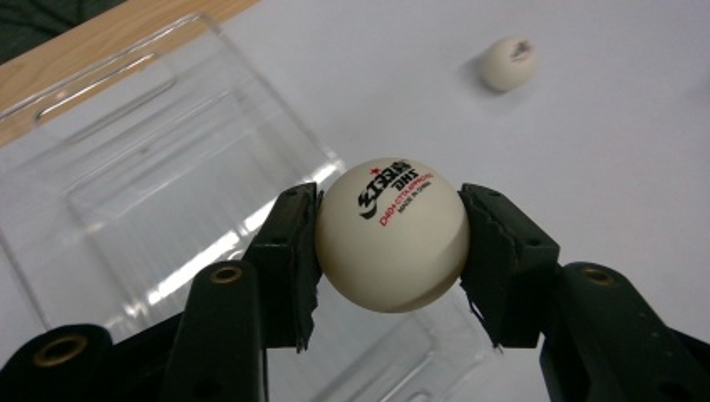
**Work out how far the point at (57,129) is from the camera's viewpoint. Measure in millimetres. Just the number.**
277

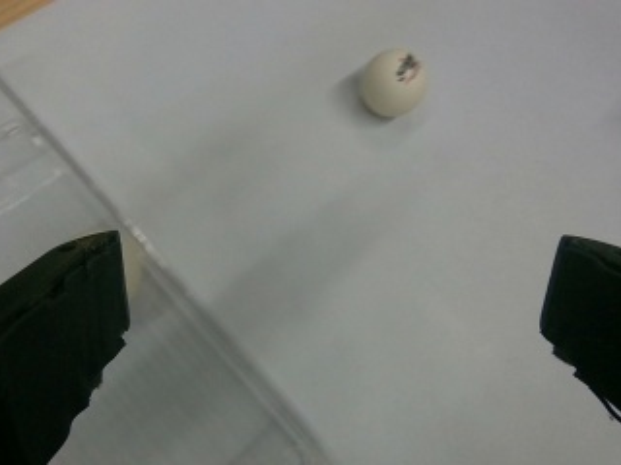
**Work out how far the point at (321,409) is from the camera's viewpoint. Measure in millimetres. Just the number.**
218

